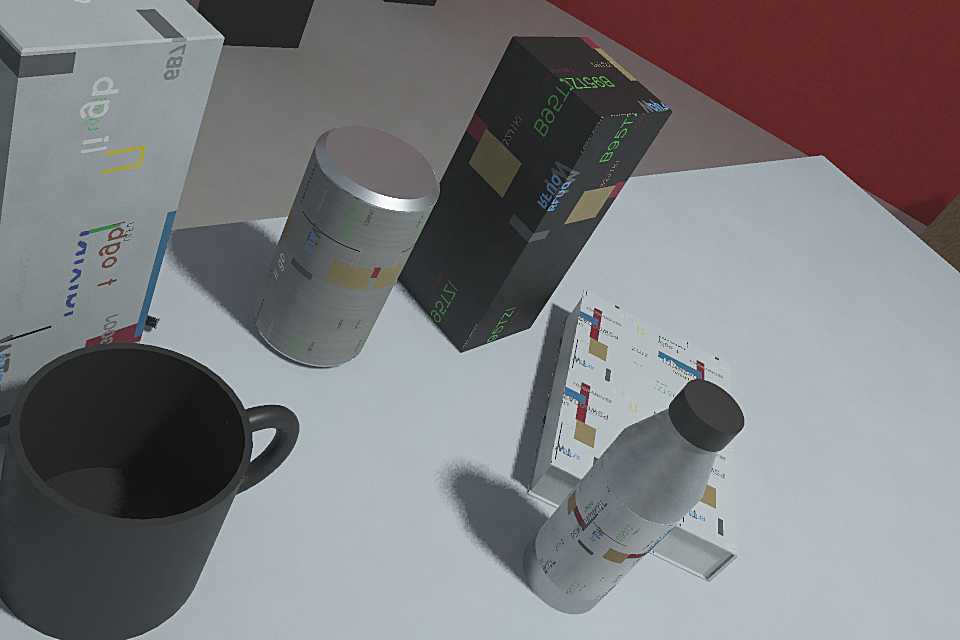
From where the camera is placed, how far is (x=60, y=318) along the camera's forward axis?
35.6 centimetres

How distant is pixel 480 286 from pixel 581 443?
0.363ft

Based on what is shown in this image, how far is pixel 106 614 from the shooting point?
33.1 centimetres

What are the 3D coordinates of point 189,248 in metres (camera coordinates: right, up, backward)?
(-0.170, 0.042, -0.521)

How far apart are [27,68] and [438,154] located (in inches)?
77.62

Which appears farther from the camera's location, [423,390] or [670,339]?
[670,339]

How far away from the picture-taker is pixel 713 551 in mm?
498

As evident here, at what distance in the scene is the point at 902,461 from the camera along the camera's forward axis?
69.2cm

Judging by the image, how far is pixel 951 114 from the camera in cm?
316.3

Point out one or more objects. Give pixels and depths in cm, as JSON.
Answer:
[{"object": "mug", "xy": [127, 465], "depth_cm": 39.6}, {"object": "bottle", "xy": [630, 498], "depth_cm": 39.8}]

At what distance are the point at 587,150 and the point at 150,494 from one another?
27.1cm

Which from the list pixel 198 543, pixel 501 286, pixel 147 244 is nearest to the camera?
pixel 198 543

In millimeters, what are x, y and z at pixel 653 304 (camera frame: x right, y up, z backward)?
(136, 12, -699)

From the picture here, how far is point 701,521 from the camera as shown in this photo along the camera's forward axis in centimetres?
50.0

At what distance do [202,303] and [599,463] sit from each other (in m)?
0.24

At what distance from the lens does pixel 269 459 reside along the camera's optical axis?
0.40 m

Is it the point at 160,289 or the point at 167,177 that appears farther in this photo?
the point at 160,289

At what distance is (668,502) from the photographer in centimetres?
39.2
